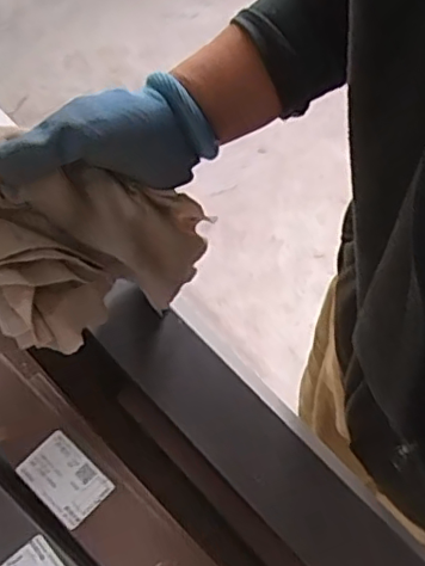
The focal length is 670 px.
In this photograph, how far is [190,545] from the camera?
1.465ft

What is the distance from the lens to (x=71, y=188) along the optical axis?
1.394ft

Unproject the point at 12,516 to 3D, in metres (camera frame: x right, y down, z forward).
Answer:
(-0.134, 0.157, 0.443)

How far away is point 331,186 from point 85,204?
1.283m

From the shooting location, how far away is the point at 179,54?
1.888 meters

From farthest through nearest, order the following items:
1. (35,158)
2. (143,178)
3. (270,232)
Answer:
(270,232) > (143,178) > (35,158)

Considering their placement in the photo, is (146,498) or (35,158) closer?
(35,158)

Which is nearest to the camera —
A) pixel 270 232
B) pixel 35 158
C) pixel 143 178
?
pixel 35 158

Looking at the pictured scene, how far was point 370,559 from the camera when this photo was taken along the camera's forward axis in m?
0.477

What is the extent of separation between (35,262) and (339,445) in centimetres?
56.5

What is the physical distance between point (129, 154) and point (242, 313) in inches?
47.11

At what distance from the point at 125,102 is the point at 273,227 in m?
1.247

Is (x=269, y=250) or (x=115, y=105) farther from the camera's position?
(x=269, y=250)

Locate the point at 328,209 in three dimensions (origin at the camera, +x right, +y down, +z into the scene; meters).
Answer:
(0.285, -0.179, 1.642)

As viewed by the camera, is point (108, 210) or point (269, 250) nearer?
point (108, 210)

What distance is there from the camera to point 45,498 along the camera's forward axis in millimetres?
454

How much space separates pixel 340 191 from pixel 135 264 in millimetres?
1261

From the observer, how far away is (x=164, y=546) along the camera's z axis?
44.1cm

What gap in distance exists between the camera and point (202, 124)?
16.87 inches

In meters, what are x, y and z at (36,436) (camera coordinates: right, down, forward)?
(-0.126, 0.110, 0.475)

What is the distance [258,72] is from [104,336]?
0.732 feet

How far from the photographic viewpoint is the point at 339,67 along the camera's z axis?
429mm

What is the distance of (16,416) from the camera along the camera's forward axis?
48.3 cm
